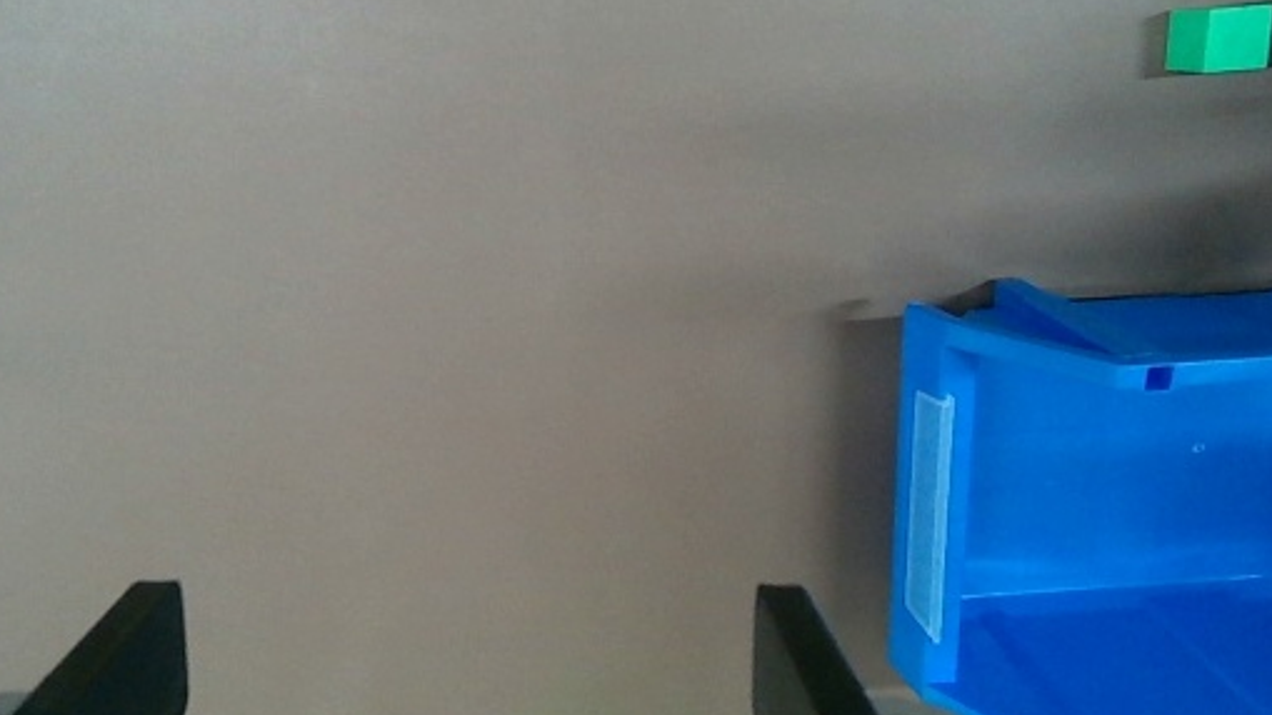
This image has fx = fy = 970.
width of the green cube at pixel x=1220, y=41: 1.4 inches
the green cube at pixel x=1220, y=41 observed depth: 21.0 inches
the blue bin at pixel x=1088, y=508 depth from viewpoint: 24.9 inches
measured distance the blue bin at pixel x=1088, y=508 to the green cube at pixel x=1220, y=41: 11.8 inches
